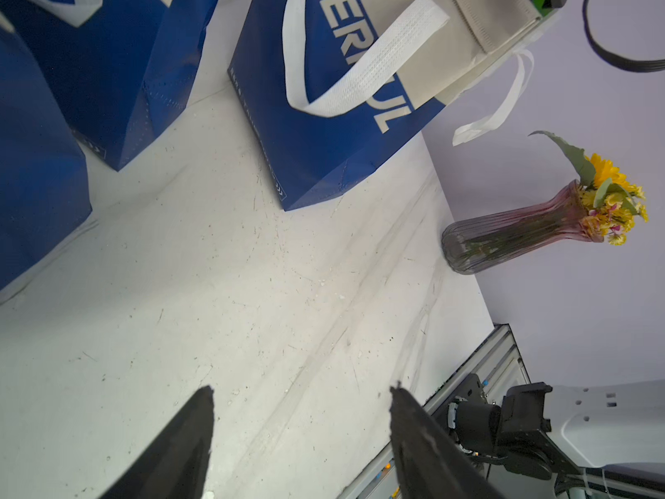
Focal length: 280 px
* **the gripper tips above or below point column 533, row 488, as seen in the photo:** above
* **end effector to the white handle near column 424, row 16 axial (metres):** 0.186
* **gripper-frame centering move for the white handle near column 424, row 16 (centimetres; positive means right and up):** [8.6, 13.5]
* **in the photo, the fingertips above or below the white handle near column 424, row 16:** below
